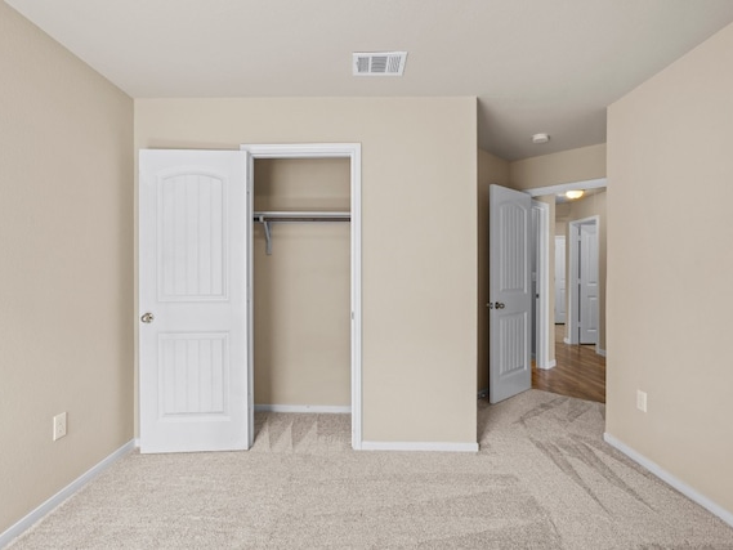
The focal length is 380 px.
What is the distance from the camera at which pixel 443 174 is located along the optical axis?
105 inches

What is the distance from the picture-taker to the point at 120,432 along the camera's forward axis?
2525mm

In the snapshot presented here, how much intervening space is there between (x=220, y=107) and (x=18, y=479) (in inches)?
96.5

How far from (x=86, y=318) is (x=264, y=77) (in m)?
1.84

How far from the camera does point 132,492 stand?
2.11 m

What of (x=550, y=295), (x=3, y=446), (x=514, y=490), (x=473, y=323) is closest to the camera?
(x=3, y=446)

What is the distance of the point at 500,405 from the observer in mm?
3621

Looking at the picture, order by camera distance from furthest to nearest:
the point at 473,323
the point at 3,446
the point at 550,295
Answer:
the point at 550,295 → the point at 473,323 → the point at 3,446

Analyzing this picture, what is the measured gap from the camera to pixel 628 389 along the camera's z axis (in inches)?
106

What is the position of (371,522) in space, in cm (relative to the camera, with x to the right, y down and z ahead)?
(2, 124, 190)

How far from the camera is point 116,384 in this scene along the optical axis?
2477 mm

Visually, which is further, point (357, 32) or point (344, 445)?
point (344, 445)

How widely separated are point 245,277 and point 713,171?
278cm

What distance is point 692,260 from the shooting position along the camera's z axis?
218cm

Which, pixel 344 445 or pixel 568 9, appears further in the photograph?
pixel 344 445

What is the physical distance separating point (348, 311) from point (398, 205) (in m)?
1.19

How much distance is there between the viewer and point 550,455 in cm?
262

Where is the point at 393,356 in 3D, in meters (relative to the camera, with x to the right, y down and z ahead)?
(0.19, 0.58, 2.69)

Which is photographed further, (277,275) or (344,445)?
(277,275)

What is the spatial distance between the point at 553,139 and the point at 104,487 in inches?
172

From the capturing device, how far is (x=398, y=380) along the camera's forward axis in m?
2.69

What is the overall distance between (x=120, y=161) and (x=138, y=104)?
466 mm

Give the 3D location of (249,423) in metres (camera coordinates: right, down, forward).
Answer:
(-0.84, 1.05, 2.65)
